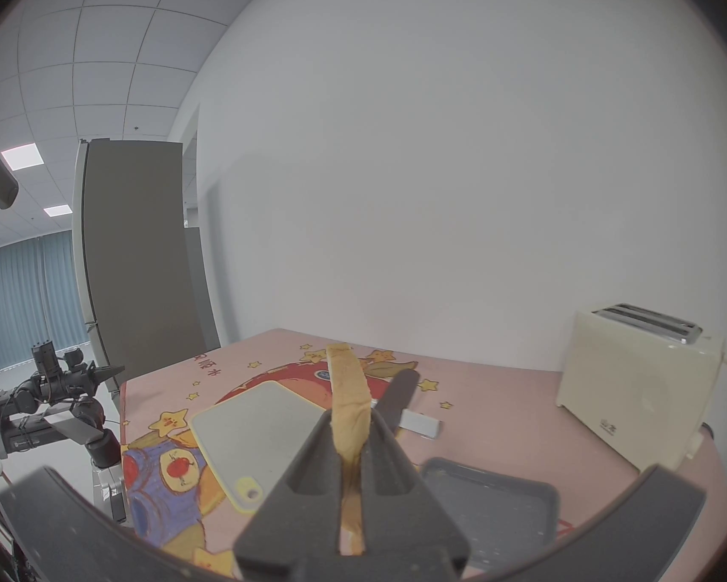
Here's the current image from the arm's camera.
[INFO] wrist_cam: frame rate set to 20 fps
<question>Find the distance between the point at 174,134 and the camera. Give it in inches.</question>
<answer>58.8</answer>
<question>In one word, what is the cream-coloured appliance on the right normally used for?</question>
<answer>Toasting</answer>
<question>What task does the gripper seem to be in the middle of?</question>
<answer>Handling a slice of bread</answer>
<question>Measure the straight-line distance from the bread seen at 347,403 to the point at 493,398. Give it in inches.</question>
<answer>14.4</answer>
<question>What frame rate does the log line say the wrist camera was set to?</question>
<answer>The log line says it was set to 20 fps.</answer>
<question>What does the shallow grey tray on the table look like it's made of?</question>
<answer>Probably plastic</answer>
<question>In terms of distance to the camera, which is greater: the bread seen at 347,403 or the point at 493,398?</question>
<answer>point at 493,398</answer>
<question>Find the distance between the point at 315,209 and the camera. Give it in inches.</question>
<answer>24.5</answer>
